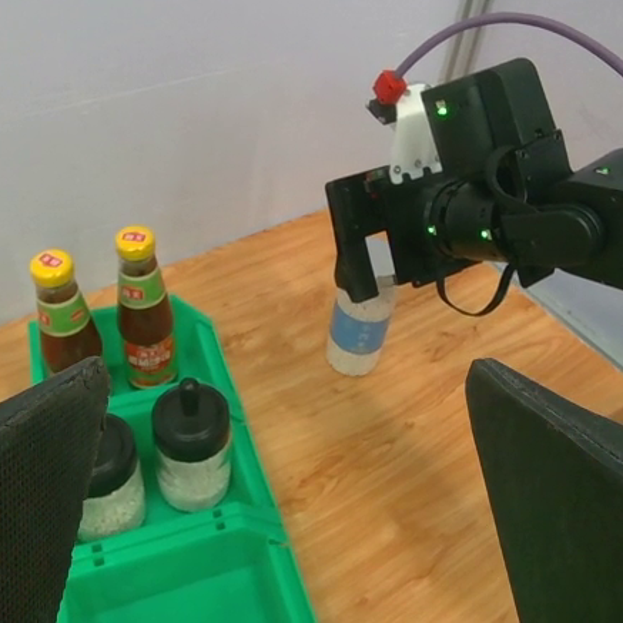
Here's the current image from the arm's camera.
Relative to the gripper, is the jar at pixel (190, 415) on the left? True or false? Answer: true
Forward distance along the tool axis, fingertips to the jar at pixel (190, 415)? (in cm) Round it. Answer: Roughly 15 cm ahead of the tips.
